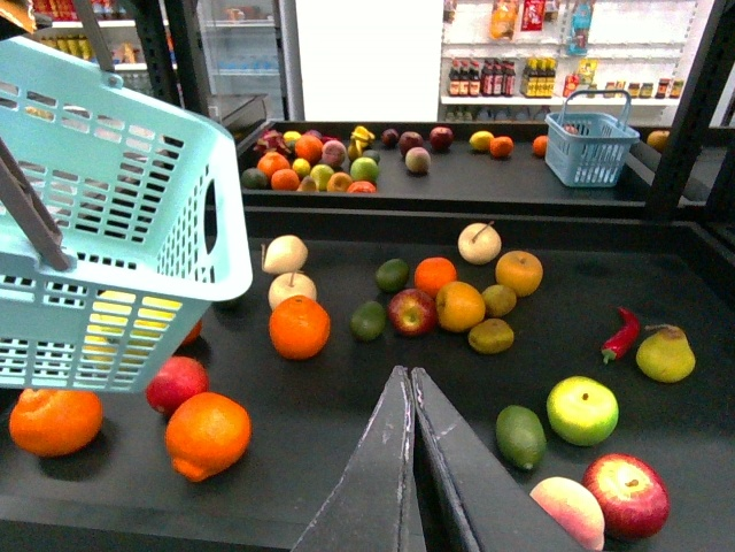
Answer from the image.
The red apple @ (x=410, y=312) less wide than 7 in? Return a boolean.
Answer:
true
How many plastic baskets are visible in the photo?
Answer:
There are two plastic baskets visible.
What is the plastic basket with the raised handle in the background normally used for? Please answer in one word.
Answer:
Carrying
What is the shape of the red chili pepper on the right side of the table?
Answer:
Slender, curved and tapered
